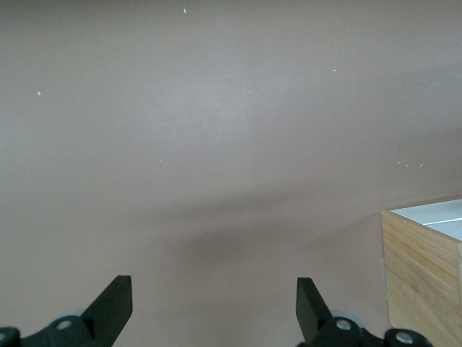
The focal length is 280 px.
fingertip distance (the wooden box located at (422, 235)): 449 mm
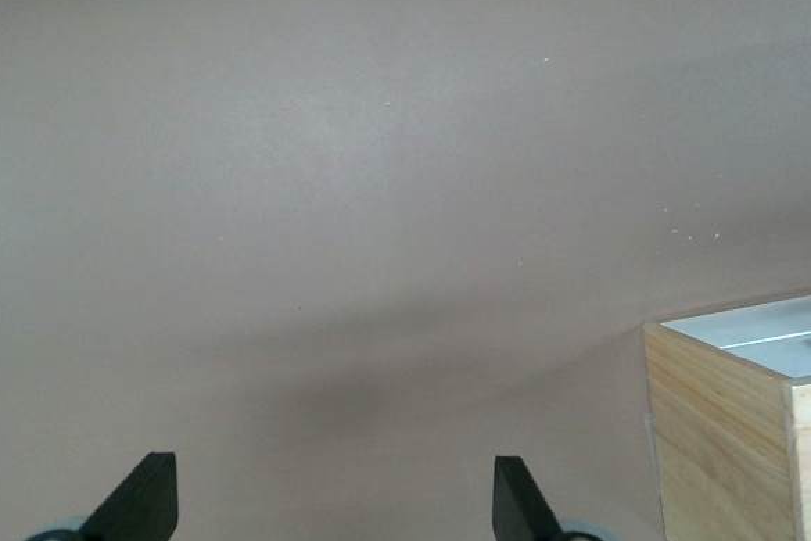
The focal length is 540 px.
fingertip distance (the wooden box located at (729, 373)): 429 mm
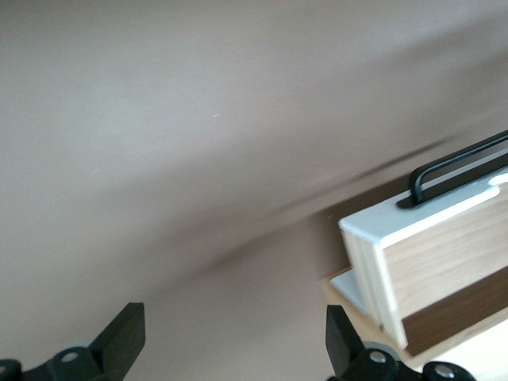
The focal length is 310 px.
fingertip distance (the handle): 284 mm
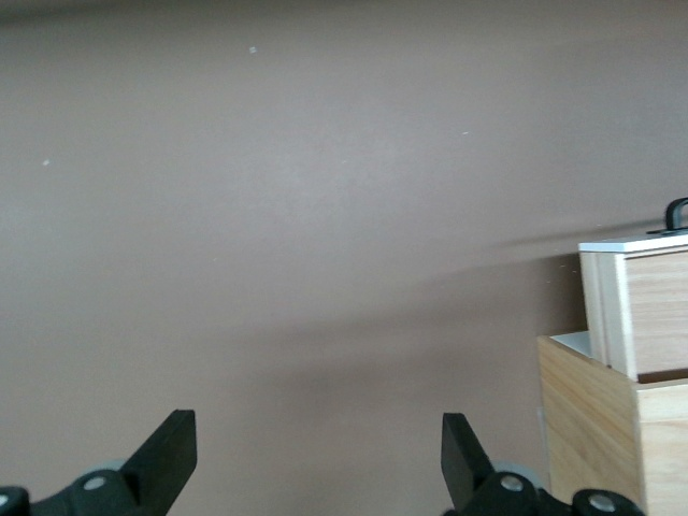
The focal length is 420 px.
fingertip distance (the wooden box located at (634, 276)): 394 mm
